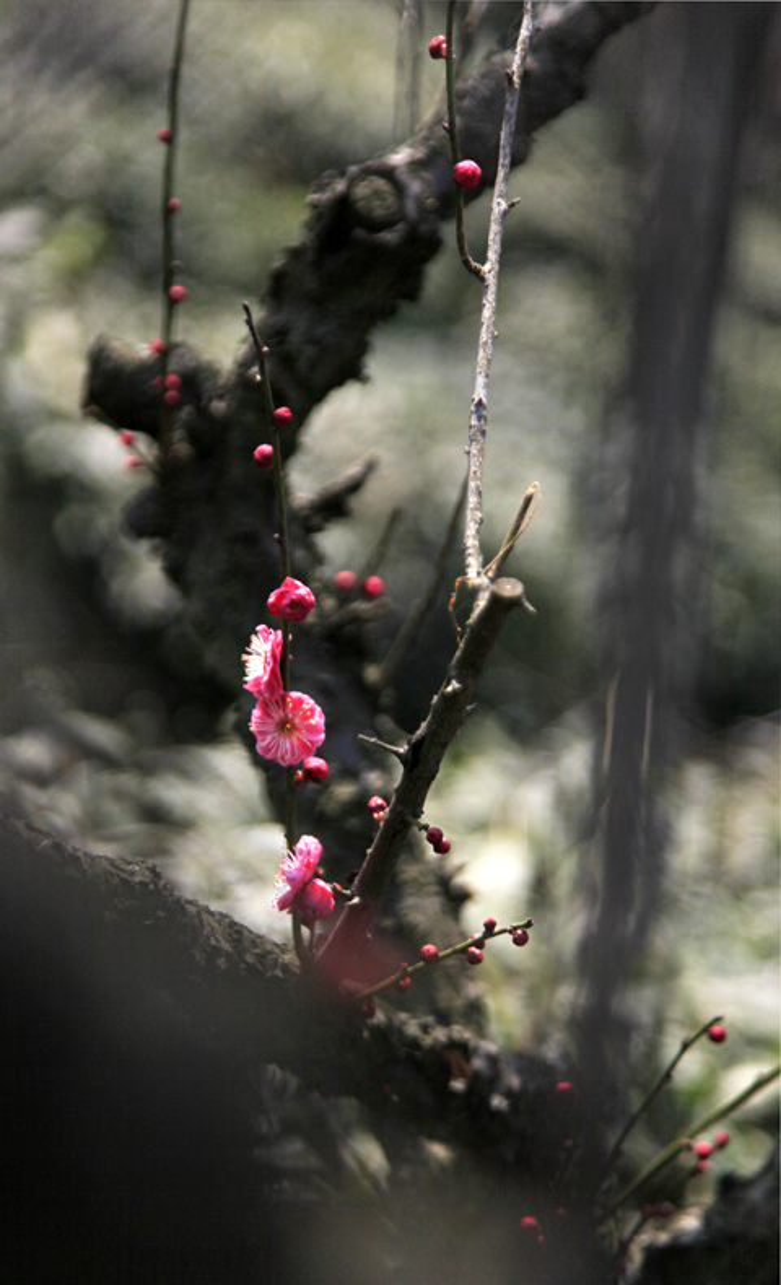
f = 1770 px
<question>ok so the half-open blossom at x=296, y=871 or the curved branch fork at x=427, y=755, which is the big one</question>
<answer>curved branch fork</answer>
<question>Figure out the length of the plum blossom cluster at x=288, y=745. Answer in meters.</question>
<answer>0.115</answer>
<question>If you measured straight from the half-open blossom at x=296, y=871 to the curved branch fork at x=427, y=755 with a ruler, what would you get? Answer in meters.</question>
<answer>0.063</answer>
